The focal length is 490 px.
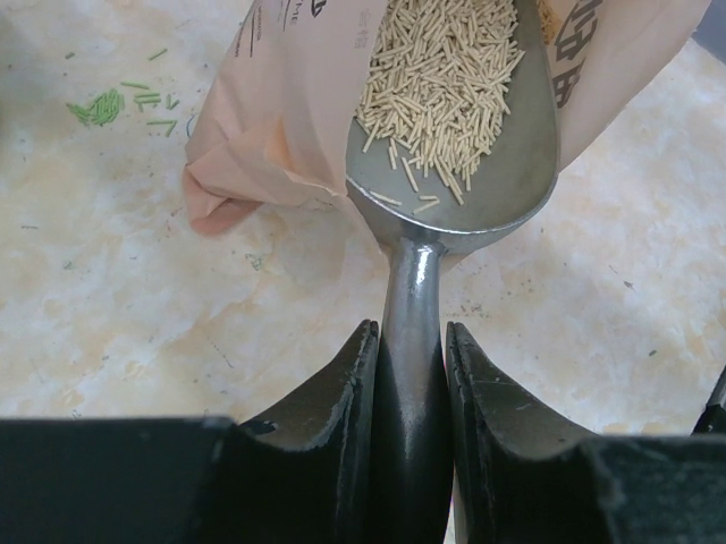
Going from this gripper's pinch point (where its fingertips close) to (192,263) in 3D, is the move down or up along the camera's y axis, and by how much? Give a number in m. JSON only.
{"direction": "up", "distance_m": 0.024}

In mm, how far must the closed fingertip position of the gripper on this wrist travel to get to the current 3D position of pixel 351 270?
151

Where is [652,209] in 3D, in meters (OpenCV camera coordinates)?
(0.220, -0.048, 0.351)

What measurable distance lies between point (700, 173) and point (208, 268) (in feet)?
1.25

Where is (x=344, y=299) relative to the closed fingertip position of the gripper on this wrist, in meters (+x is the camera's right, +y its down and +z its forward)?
(-0.026, -0.003, 0.141)

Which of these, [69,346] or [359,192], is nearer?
[359,192]

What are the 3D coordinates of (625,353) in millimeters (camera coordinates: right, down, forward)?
(171, 53, 302)

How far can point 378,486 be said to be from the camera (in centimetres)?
10.4

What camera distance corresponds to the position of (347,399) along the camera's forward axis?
8.9 cm

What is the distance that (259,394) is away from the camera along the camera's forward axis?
26.2 cm

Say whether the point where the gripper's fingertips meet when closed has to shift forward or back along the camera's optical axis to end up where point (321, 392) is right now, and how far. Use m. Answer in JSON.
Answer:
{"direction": "back", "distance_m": 0.055}

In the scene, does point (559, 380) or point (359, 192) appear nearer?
point (359, 192)

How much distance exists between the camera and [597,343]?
30.1cm

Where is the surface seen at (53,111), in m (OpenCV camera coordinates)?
(-0.182, -0.095, 0.309)

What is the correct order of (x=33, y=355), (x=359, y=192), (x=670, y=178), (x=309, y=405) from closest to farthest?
1. (x=309, y=405)
2. (x=359, y=192)
3. (x=33, y=355)
4. (x=670, y=178)

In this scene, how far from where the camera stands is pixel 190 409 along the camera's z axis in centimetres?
25.5

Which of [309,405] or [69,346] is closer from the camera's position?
[309,405]

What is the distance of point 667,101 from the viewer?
0.40m

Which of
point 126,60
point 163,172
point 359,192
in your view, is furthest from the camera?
point 126,60

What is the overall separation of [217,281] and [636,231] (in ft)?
0.95

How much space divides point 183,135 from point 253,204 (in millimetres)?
64

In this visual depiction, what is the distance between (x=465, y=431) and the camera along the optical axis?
9.4 cm

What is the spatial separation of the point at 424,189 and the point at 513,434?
0.331 feet

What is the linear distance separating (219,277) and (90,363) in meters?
0.07

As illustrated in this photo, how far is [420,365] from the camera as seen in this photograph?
0.12 meters

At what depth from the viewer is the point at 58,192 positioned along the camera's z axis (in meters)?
0.29

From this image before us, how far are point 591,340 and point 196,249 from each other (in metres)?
0.25
